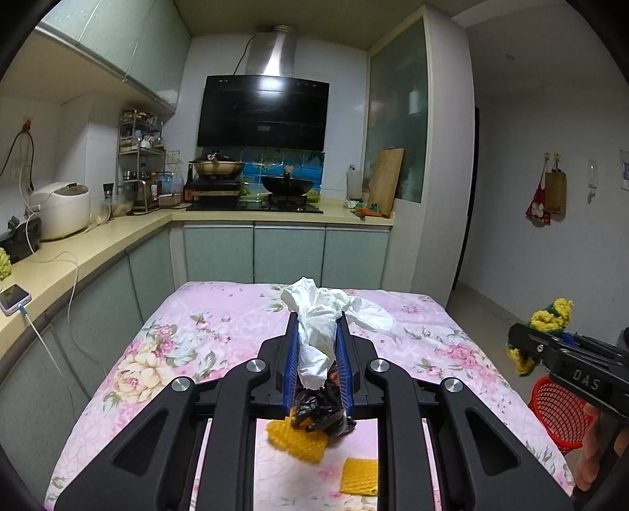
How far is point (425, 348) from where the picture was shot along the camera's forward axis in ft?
1.305

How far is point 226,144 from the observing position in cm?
137.1

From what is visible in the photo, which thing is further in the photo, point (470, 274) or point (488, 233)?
point (470, 274)

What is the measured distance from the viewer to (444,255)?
3.716 ft

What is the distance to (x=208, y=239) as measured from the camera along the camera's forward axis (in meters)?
1.119

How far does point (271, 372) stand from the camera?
7.6 cm

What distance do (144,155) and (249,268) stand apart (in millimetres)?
962

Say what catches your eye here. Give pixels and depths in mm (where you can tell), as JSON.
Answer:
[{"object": "kitchen counter", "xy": [79, 260]}, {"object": "crumpled white tissue", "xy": [320, 315], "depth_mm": 118}, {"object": "sponge", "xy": [548, 315]}, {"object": "pink floral table cover", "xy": [197, 338], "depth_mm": 367}]

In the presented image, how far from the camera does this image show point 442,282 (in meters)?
1.192

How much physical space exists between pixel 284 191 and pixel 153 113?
1.055m

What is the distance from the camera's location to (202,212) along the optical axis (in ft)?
3.553

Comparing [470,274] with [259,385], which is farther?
[470,274]

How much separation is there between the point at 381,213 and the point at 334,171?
0.569 meters

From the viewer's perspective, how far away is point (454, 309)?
193.1cm

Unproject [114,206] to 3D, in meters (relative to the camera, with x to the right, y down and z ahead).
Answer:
(-1.006, -0.276, 0.888)

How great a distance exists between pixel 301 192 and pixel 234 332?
114.1cm

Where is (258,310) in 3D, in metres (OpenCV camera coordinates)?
(-0.114, 0.100, 0.479)

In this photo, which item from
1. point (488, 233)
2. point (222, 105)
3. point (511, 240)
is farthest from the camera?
point (488, 233)
